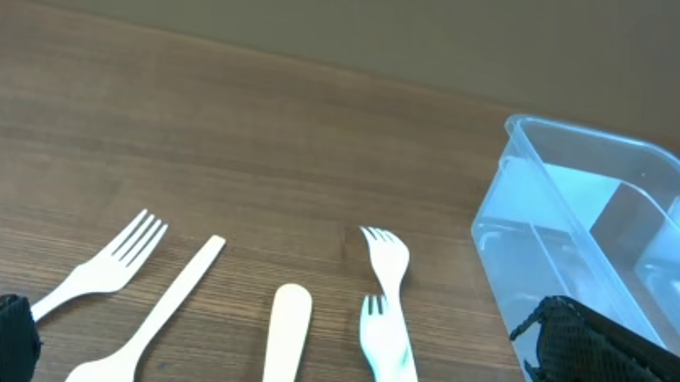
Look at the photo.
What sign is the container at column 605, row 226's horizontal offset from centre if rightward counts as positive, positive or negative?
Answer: Positive.
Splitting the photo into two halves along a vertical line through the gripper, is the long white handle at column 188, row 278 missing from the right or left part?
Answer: Right.
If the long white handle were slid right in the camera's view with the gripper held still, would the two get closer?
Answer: Yes.
